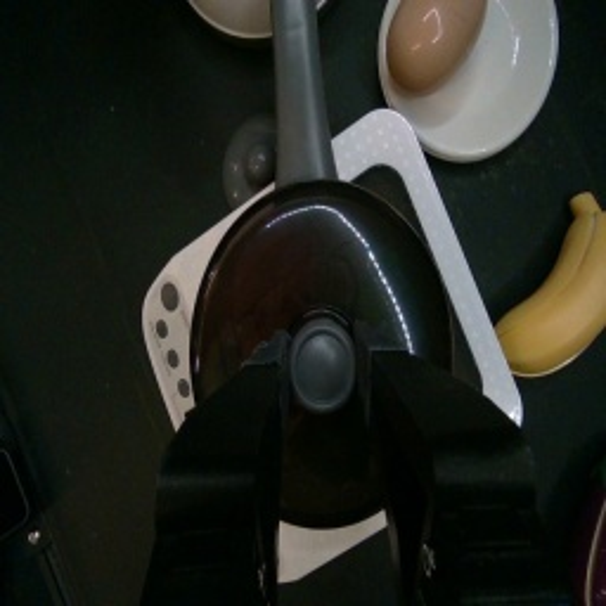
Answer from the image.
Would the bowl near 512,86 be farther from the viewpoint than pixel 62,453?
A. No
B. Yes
A.
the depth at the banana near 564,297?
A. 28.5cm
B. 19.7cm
B.
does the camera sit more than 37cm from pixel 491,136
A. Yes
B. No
B.
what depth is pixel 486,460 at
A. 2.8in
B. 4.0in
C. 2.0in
A.
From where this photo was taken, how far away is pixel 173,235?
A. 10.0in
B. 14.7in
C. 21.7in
A.
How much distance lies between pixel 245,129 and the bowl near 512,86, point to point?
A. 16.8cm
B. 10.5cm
A.
